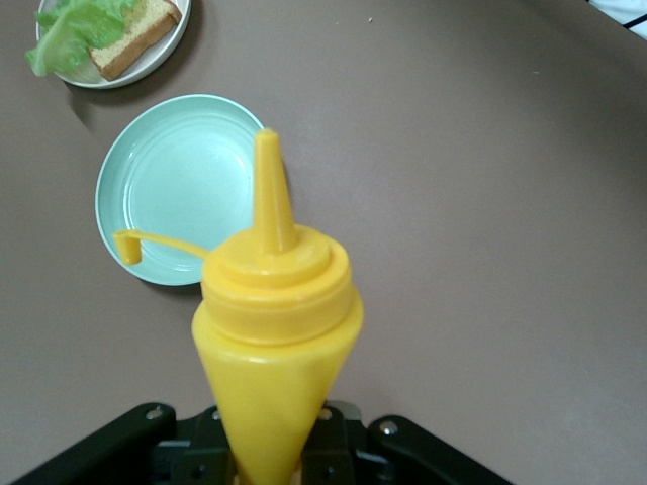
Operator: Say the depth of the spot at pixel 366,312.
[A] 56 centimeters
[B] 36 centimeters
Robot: [B]
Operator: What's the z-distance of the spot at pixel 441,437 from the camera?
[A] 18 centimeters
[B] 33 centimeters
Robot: [B]
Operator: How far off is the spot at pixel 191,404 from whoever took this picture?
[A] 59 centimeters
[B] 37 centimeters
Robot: [B]
